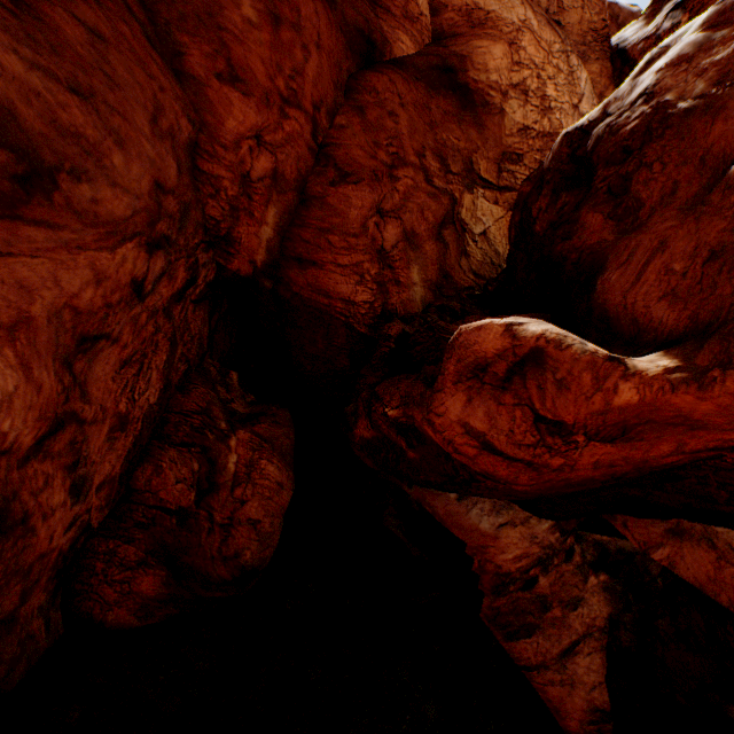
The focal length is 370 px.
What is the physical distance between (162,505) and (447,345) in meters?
10.6

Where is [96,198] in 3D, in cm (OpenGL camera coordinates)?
(-624, 388, -848)

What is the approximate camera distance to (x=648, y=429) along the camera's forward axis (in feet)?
19.1

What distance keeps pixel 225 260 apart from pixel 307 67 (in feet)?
23.0

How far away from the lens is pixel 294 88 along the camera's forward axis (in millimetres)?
12031

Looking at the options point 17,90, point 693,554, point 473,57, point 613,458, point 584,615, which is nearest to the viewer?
point 613,458

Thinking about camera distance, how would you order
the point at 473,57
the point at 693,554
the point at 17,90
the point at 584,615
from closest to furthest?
the point at 17,90 → the point at 693,554 → the point at 584,615 → the point at 473,57

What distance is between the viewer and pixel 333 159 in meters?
13.1

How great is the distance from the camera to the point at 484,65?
1313 centimetres

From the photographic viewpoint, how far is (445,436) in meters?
7.75

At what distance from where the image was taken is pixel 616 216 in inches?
275

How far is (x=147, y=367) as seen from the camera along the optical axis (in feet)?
36.8

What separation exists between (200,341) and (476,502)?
11848mm

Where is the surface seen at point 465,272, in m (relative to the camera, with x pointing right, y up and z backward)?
(3.99, 3.85, -14.94)

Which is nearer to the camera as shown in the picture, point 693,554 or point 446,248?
point 693,554

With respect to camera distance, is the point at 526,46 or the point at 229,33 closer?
the point at 229,33

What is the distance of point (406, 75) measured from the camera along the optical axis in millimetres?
13047

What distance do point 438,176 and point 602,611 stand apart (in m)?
15.3

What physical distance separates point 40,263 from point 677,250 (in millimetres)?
11971

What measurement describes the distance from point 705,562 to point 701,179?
9.87 m

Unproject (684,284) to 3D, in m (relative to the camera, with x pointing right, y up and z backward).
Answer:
(4.69, 1.21, -5.43)

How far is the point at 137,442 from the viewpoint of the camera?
11.6m
